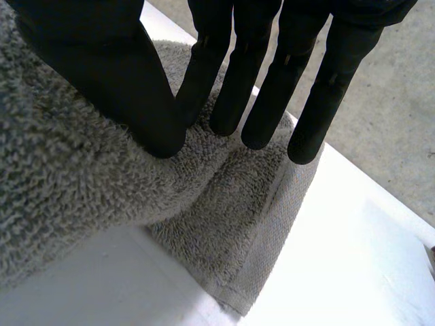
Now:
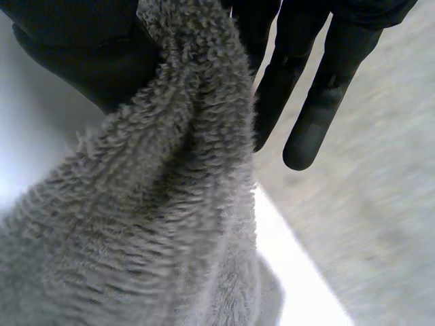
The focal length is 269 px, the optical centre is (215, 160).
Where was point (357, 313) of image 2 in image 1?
[431, 210]
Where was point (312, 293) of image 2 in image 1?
[383, 197]
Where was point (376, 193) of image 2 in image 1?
[423, 88]
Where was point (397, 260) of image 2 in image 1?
out of view
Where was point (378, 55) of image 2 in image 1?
out of view
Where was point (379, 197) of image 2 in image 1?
[427, 91]
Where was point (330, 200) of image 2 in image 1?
[376, 110]
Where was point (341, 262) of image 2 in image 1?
[402, 167]
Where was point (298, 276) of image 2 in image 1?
[364, 185]
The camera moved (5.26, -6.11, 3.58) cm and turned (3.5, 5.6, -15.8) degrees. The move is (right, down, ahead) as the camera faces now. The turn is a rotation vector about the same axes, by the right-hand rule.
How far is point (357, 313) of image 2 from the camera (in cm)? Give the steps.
Same point in image 1: (431, 210)
Lens distortion: small
With the camera's turn undone = (431, 210) rotated by (-3.5, -5.6, 15.8) degrees = (372, 274)
Parallax in y = 274 − 313 = -39 px
Pixels from centre = 274 − 160 = 114 px
Depth = (focal length × move down − pixels from centre × move ahead) ÷ parallax = (269 × (-6.11) − 114 × 3.58) ÷ (-39) = (-1643.59 − 408.12) ÷ (-39) = -2051.71 ÷ (-39) = 52.6 cm
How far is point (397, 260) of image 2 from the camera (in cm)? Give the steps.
Same point in image 1: out of view, so can't triangulate
Depth ≈ 48.6 cm
